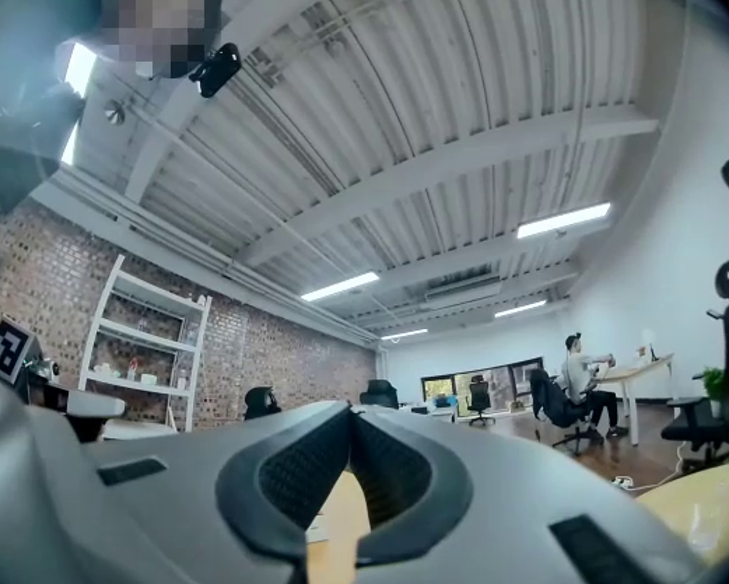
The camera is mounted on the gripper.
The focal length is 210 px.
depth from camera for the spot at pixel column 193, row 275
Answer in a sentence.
Seen from the camera, the spot at pixel column 193, row 275 lies at a depth of 2.28 m.
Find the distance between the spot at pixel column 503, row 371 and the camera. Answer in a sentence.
From where the picture was taken, the spot at pixel column 503, row 371 is about 4.67 m away.
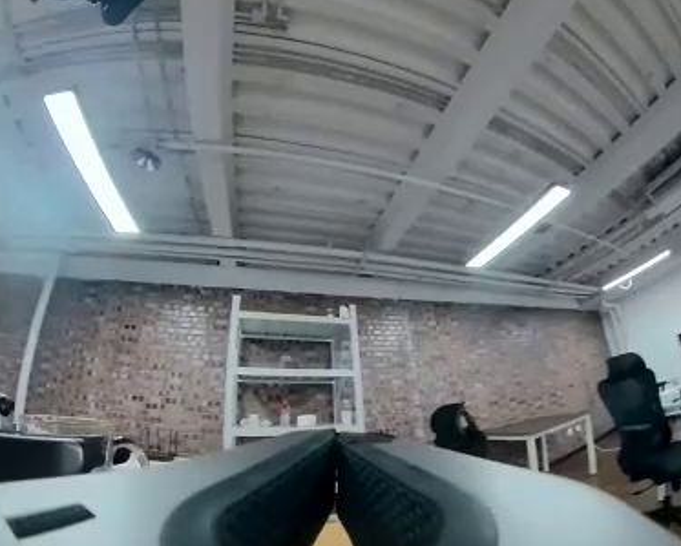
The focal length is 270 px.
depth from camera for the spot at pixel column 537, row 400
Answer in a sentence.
Seen from the camera, the spot at pixel column 537, row 400 lies at a depth of 3.06 m.
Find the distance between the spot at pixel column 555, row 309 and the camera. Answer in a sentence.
From where the picture was taken, the spot at pixel column 555, row 309 is about 4.02 m away.
